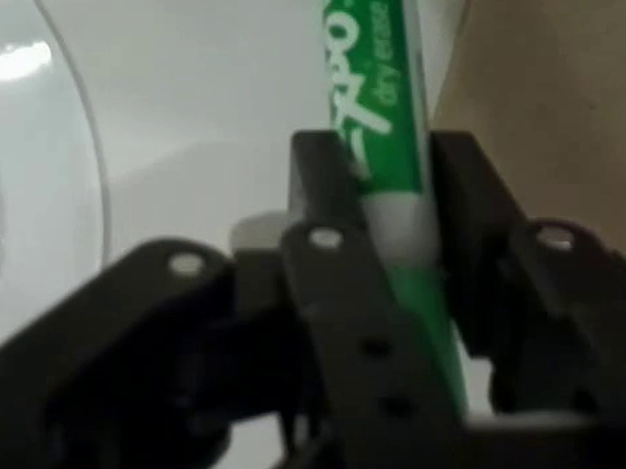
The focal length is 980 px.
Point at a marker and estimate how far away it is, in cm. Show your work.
Pixel: (370, 16)
Endpoints: (330, 116), (426, 105)
Span in the image = √((426 − 330)² + (116 − 105)²) = 97 px
Real span ≈ 1.6 cm
Distance = focal length × real span / span in the image = 980 × 1.6 / 97 = 16.2 cm
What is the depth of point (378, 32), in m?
0.17
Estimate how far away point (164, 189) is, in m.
0.23
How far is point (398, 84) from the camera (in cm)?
16.4
